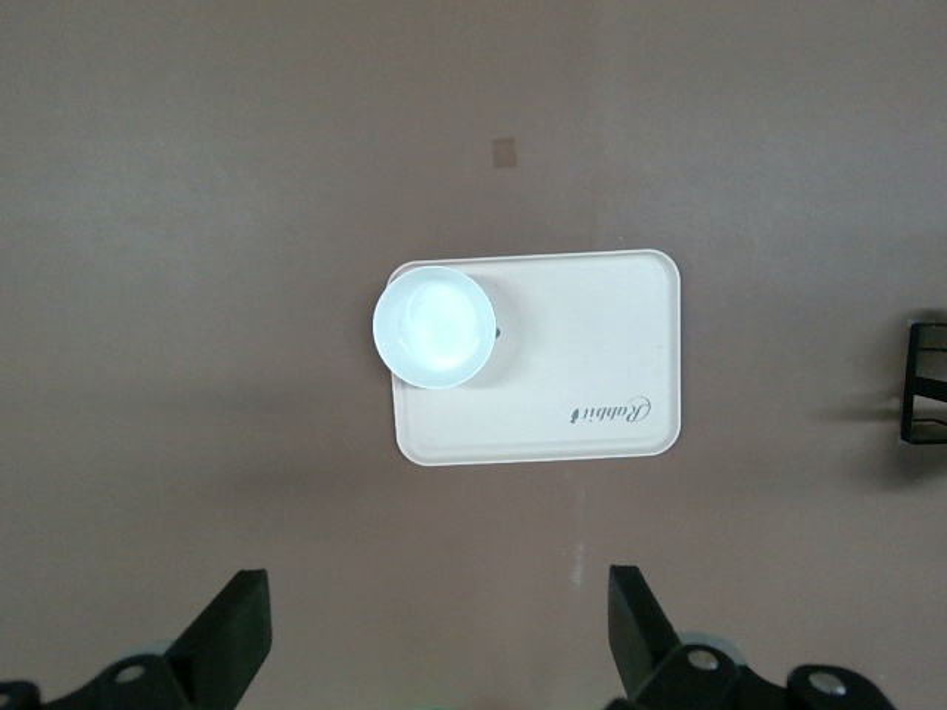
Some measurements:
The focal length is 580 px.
Prompt: how much further forward from the fingertips to the white bowl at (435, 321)
[meters] Just the number.
Response: 0.434

Prompt: The gripper must shift which way to line up with the white bowl, left or right?
Response: left

